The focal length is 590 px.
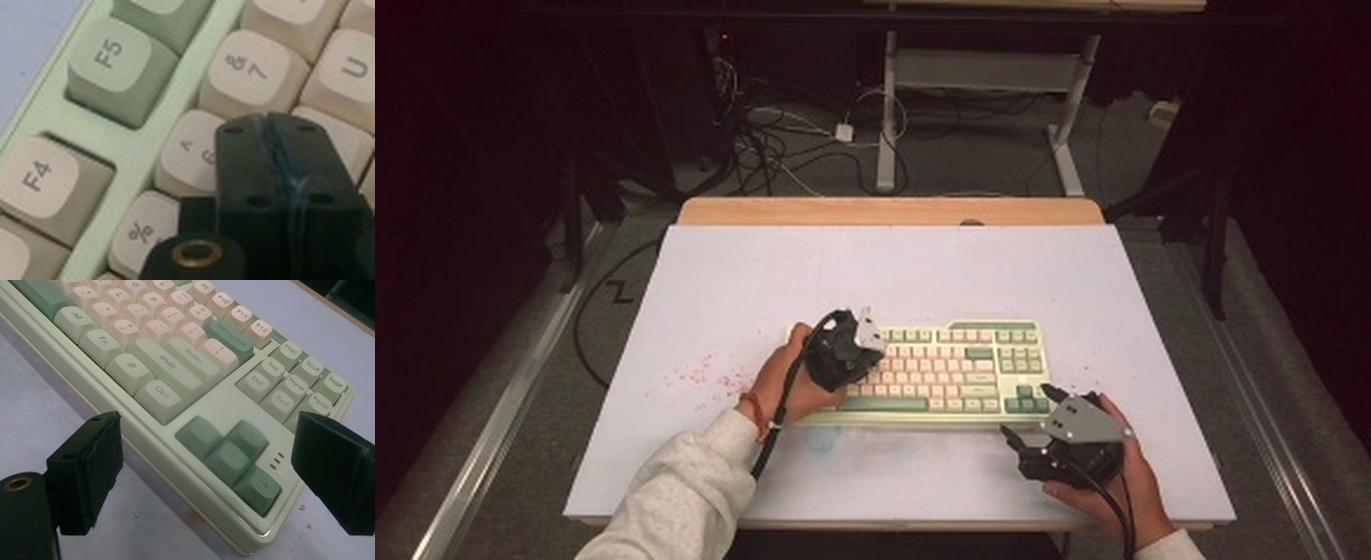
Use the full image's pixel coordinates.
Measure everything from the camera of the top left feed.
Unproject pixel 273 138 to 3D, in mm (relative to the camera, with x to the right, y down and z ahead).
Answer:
(15, 0, 98)

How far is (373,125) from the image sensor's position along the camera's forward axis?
111 millimetres

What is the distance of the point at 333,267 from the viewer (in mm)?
80

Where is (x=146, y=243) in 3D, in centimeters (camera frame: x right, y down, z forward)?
(-0.7, 1.9, 10.8)

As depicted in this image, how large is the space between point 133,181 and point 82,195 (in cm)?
1.0

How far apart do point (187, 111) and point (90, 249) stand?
0.112 feet

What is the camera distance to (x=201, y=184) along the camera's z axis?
10.7cm

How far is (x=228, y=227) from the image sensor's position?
81mm

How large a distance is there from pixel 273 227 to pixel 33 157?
2.22 inches

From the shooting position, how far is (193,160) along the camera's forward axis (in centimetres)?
11.2

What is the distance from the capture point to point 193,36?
0.128 meters

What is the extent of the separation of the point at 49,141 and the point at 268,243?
0.056 m

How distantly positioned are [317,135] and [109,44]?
4.8 centimetres

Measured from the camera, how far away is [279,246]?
81 mm

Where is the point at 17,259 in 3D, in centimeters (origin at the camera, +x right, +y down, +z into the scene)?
(-3.2, 2.3, 11.1)

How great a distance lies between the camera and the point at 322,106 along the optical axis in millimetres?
114

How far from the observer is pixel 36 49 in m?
0.178
